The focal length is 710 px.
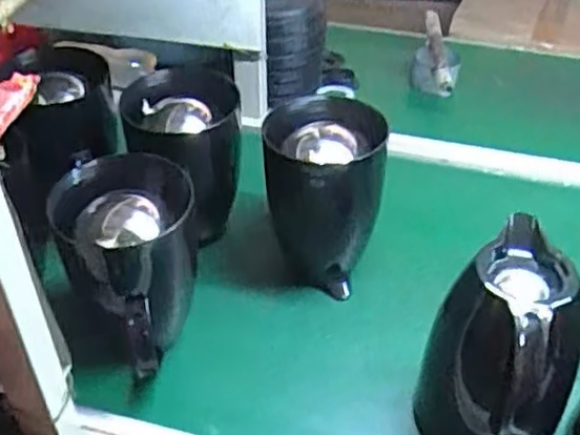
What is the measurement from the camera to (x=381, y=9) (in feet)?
5.579

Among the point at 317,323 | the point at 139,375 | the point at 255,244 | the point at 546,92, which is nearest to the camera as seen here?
the point at 139,375

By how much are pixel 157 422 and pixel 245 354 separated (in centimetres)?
11.5

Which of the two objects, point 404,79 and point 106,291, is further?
point 404,79

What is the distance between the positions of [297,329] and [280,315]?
0.026 metres

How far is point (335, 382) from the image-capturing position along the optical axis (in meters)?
0.709

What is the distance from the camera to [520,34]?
61.33 inches

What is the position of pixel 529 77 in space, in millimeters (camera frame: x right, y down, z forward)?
(398, -234, 1188)

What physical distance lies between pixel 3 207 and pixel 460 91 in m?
0.871

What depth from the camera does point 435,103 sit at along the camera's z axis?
1.177 m

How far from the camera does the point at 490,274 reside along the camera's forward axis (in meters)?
0.578

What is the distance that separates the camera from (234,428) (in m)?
0.678

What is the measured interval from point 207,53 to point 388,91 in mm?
345

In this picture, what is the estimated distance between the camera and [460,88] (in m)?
1.185

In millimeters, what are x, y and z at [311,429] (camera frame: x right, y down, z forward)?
(20, 201, 673)

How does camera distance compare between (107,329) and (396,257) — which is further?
(396,257)

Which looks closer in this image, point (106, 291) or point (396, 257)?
point (106, 291)

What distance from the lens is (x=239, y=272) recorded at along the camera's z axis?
0.883 m

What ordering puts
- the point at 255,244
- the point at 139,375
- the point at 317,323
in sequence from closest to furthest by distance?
1. the point at 139,375
2. the point at 317,323
3. the point at 255,244

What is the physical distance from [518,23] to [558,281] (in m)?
1.149

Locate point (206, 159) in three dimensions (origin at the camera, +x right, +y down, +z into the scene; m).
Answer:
(-0.089, -0.062, 0.757)

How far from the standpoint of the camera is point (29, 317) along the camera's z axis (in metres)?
0.554

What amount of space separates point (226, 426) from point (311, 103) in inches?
13.54
